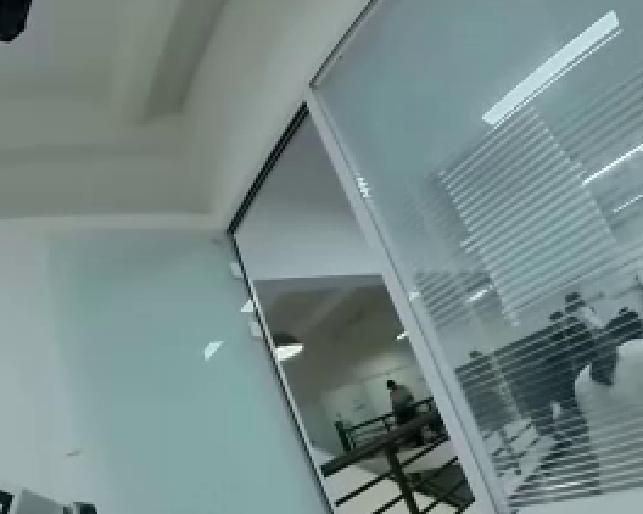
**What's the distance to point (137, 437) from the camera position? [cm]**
135.2 cm

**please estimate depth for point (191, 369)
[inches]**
63.1 in

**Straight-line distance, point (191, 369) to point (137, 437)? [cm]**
37.8 cm

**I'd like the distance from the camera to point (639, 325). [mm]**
577 mm

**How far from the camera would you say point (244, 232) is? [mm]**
2081 mm

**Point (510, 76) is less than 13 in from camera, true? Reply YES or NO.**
NO

